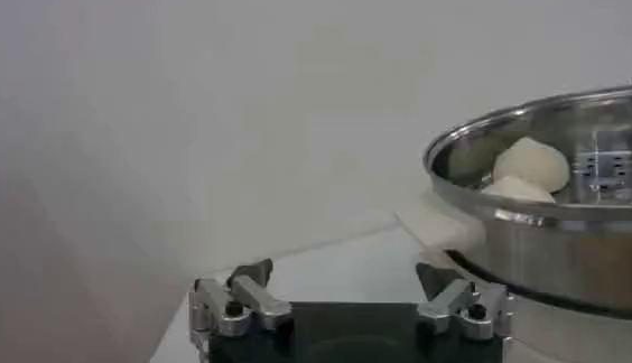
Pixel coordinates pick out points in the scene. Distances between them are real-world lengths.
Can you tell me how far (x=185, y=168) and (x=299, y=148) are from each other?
0.214 metres

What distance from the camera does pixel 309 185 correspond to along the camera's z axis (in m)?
0.687

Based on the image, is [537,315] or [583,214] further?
[537,315]

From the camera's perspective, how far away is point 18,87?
64.2 centimetres

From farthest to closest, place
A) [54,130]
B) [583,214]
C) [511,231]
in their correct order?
1. [54,130]
2. [511,231]
3. [583,214]

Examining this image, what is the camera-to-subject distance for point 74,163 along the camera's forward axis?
26.97 inches

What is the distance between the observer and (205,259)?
745 millimetres

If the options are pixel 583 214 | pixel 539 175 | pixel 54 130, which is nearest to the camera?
pixel 583 214

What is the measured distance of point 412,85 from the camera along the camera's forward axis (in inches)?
24.49

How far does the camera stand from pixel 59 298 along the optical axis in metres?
0.787

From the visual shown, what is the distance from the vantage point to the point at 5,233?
28.94 inches

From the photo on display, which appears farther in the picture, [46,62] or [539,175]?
[46,62]

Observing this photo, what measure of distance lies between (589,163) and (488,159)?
109 mm

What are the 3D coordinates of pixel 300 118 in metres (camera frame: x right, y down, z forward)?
(-0.026, -0.111, 0.647)

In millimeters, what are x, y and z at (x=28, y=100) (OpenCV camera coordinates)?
(-497, -141, 649)

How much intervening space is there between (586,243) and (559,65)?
21.09 inches

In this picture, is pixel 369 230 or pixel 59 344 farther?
pixel 59 344

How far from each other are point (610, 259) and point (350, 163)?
491 millimetres

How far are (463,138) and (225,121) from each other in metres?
0.408

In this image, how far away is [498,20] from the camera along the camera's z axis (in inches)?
22.96

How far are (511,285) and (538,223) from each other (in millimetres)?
56

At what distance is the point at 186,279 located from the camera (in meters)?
0.762

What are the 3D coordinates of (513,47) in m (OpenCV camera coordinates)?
(0.328, -0.222, 0.597)
